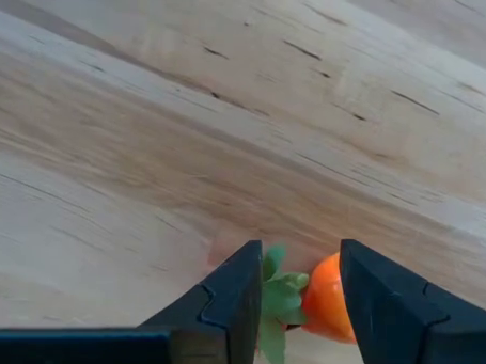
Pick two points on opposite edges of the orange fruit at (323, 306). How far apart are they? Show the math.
Actual span ≈ 2.6 cm
Edges: (316, 265), (330, 339)
Apparent span = √((330 − 316)² + (339 − 265)²) = 75 px
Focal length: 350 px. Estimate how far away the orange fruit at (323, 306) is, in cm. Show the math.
Depth = focal length × actual span ÷ apparent span = 350 × 2.6 ÷ 75 = 12.1 cm
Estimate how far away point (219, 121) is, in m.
0.120
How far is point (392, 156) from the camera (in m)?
0.129
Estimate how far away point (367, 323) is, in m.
0.084
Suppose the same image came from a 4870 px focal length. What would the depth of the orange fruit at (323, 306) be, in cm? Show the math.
Depth = focal length × actual span ÷ apparent span = 4870 × 2.6 ÷ 75 = 168.8 cm
